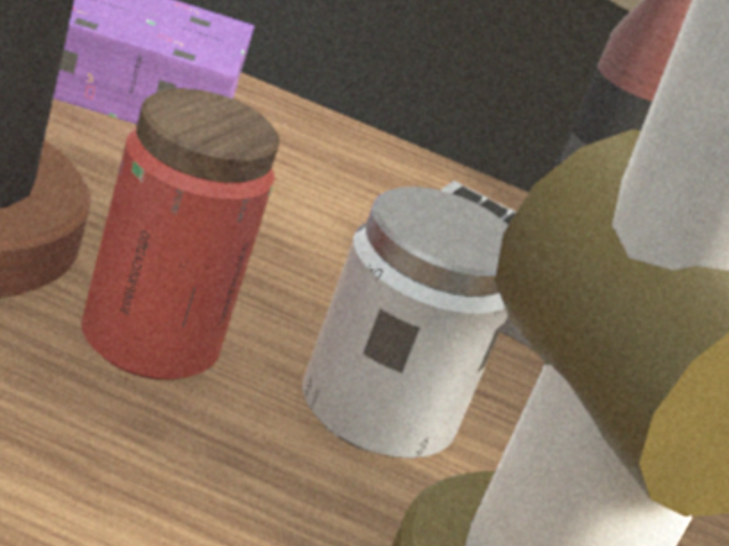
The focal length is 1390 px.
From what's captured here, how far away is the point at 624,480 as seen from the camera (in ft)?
1.642

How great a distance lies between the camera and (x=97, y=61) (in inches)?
33.66

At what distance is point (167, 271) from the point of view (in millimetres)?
619

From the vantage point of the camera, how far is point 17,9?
24.28 inches

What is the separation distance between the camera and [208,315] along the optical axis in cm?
64.0

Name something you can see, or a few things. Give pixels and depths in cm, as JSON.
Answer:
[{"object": "jar", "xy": [180, 233], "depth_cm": 60.9}, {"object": "box", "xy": [145, 52], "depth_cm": 85.0}]

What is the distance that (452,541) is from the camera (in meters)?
0.566

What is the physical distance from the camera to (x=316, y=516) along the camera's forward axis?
608mm

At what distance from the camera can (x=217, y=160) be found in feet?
1.951
